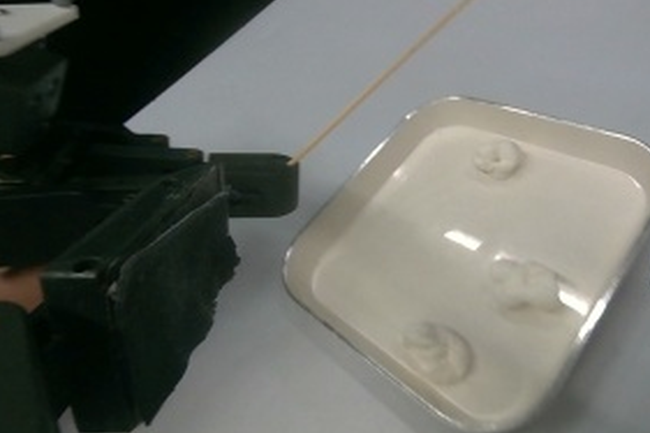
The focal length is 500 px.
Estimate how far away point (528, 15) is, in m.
0.37
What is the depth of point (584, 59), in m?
0.31
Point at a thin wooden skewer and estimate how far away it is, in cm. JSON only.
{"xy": [429, 33], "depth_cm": 39.9}
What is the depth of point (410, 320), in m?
0.23
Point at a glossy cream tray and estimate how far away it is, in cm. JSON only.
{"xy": [456, 260], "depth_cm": 24.5}
